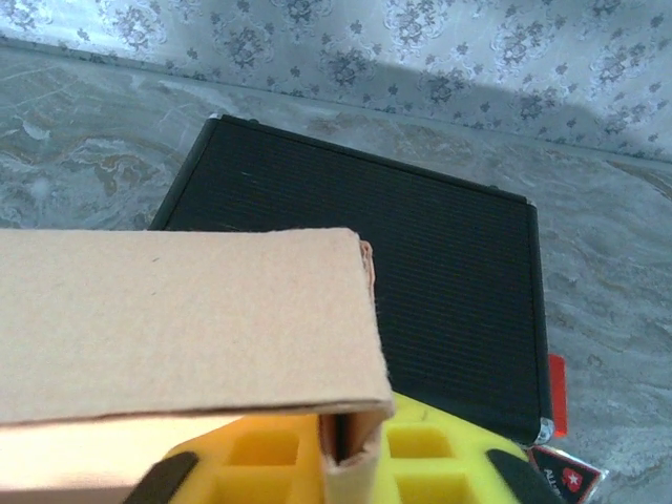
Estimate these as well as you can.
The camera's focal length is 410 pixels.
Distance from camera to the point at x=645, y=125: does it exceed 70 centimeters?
no
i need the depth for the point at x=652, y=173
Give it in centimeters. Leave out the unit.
51.3
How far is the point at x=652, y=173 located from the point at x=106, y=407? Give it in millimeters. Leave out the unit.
639
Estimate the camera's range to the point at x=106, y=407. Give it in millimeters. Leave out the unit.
56
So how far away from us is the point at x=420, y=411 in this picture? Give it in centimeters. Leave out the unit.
7.8
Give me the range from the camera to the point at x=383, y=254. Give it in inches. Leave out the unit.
12.0
